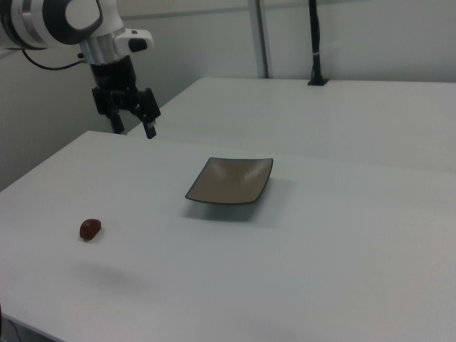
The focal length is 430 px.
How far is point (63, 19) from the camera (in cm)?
66.0
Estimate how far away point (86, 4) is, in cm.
68.7
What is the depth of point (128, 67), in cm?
81.6
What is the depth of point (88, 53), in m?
0.776
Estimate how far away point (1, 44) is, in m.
0.709
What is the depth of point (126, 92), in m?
0.833
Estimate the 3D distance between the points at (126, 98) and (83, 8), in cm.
19.9
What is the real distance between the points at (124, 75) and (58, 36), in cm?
15.8
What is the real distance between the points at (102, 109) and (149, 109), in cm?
13.3
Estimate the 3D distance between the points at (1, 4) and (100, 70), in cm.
18.4
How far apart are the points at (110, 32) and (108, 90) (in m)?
0.109
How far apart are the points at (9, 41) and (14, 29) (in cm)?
3.4
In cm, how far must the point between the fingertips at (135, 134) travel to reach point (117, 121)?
5.0
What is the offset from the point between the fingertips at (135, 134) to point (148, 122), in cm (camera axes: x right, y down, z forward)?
3.7, -1.8, -5.3
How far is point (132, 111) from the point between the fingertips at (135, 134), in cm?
7.5
